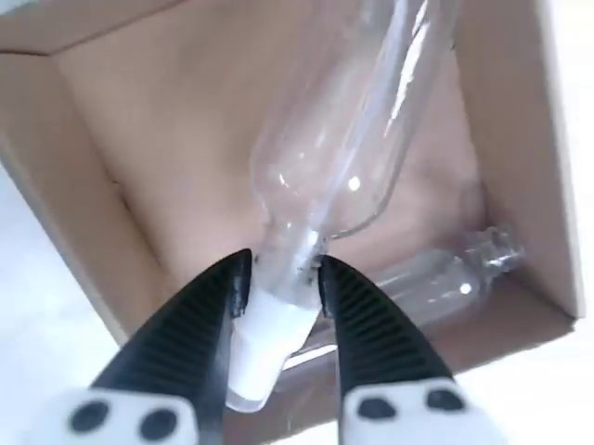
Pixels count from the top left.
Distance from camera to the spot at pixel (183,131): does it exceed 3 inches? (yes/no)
yes
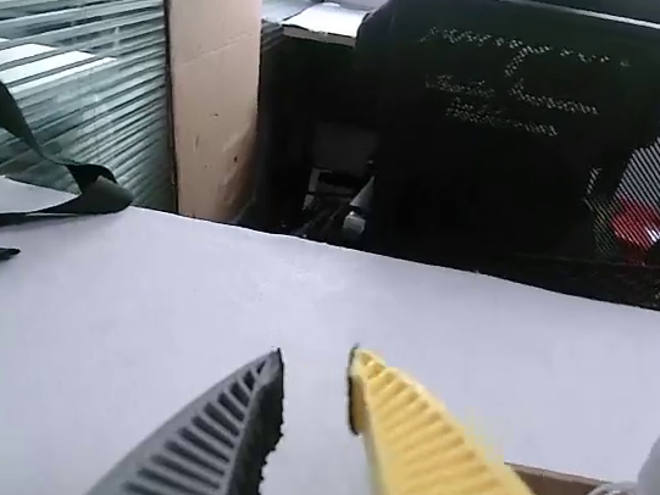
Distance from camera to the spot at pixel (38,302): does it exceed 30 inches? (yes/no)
no
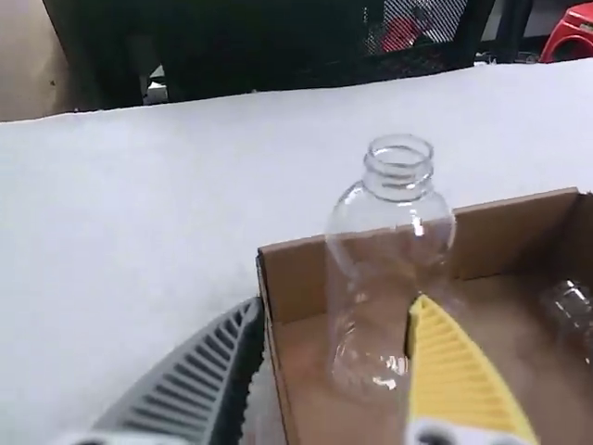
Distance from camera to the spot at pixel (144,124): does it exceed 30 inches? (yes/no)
no
